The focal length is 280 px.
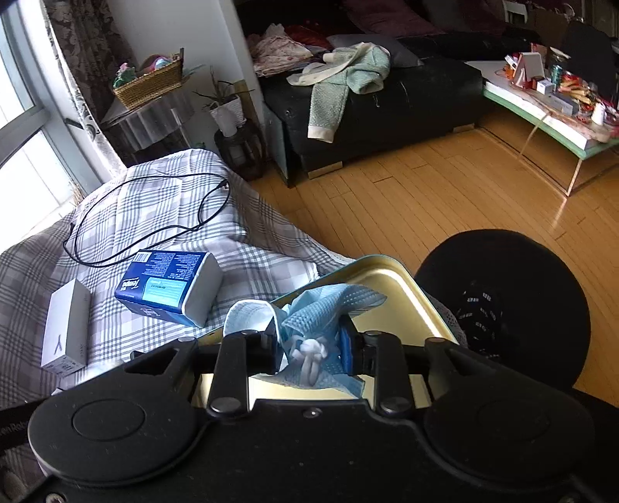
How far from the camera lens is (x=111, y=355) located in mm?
367

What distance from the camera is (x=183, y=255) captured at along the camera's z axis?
0.386 metres

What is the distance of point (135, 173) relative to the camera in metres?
0.671

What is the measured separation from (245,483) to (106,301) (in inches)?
21.78

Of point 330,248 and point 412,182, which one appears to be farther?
point 412,182

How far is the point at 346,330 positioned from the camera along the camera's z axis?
0.112 meters

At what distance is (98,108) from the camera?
2.300 ft

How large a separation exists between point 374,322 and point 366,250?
0.603 m

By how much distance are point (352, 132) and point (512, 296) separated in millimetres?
851

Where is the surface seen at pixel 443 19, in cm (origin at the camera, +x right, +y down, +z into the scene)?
(110.0, -193.9, 163.0)

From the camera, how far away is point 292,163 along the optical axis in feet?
3.676

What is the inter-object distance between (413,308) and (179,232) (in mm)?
433

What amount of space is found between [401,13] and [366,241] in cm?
195.6

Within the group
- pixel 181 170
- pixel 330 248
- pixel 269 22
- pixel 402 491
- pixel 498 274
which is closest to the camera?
pixel 402 491

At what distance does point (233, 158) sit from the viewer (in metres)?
1.186

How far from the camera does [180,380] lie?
66 mm

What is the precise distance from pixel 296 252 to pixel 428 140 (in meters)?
0.998

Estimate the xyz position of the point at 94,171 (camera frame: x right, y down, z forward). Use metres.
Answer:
(-1.092, -0.406, 1.114)

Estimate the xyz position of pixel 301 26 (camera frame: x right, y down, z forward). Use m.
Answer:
(-0.052, -1.107, 1.100)

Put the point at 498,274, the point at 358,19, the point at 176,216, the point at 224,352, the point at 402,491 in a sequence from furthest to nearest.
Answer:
the point at 358,19
the point at 176,216
the point at 498,274
the point at 224,352
the point at 402,491

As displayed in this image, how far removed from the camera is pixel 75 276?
0.514m

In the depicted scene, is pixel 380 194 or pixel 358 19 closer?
pixel 380 194
